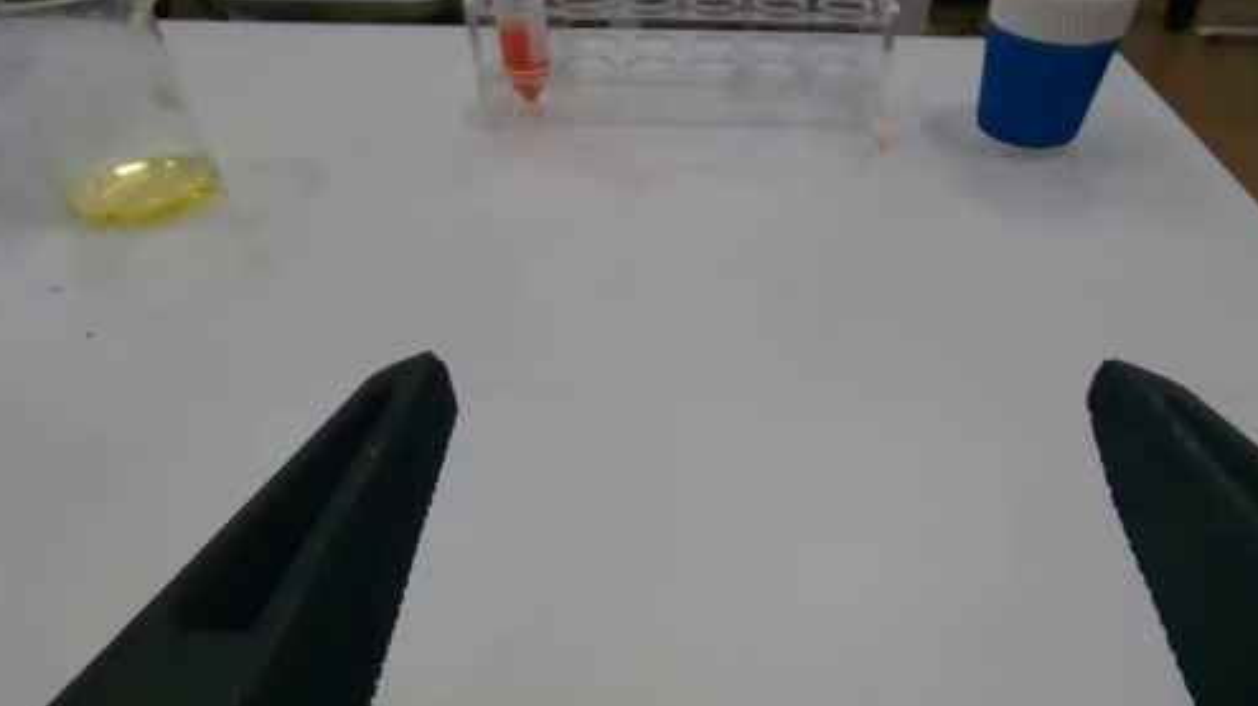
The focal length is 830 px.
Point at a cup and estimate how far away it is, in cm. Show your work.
Location: (1063, 1)
Endpoints: (987, 45), (1108, 60)
Span in the image = √((1108 − 987)² + (60 − 45)²) = 122 px
Physical span ≈ 6.4 cm
Depth = focal length × physical span ÷ span in the image = 830 × 6.4 ÷ 122 = 43.5 cm
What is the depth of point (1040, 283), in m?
0.394
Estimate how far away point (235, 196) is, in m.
0.440
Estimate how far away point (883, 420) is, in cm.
32.7
